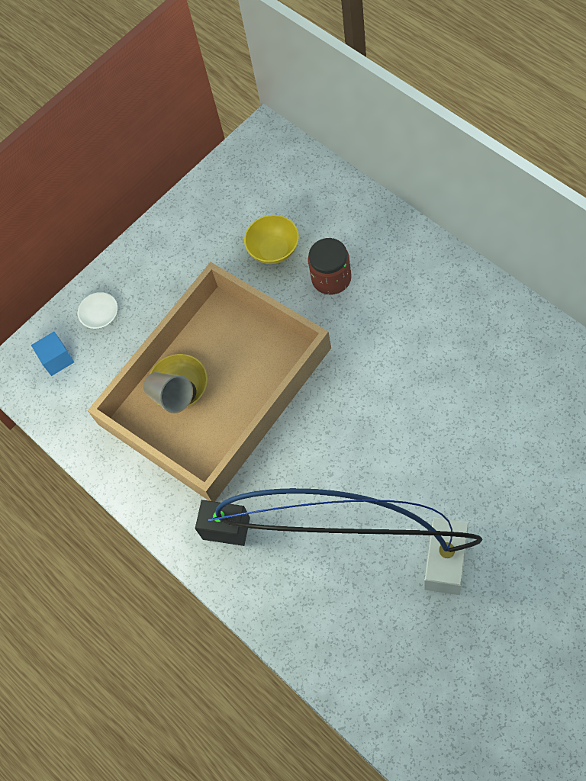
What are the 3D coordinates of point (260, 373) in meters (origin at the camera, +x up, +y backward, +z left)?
(0.035, -2.095, 0.066)

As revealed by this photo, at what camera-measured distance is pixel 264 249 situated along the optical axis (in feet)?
7.258

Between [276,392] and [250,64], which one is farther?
[250,64]

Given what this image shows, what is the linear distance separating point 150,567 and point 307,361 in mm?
905

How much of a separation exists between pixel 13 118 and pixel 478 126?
147.7 cm

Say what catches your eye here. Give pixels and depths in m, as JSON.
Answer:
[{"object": "jar", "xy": [330, 266], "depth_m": 2.067}]

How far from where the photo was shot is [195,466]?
6.657ft

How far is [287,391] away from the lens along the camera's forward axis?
6.618ft

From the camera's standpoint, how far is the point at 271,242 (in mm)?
2218

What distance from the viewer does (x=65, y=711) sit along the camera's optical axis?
253.1cm

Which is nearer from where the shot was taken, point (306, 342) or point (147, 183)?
point (306, 342)

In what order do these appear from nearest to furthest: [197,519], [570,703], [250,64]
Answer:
[570,703] < [197,519] < [250,64]

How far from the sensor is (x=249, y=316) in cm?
215.2

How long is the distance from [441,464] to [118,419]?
0.654 meters

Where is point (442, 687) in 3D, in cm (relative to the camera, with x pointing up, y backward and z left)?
(-52.3, -181.1, -26.2)

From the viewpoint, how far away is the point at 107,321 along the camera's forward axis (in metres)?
2.181

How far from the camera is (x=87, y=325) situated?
85.49 inches

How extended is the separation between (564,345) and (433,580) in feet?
1.857
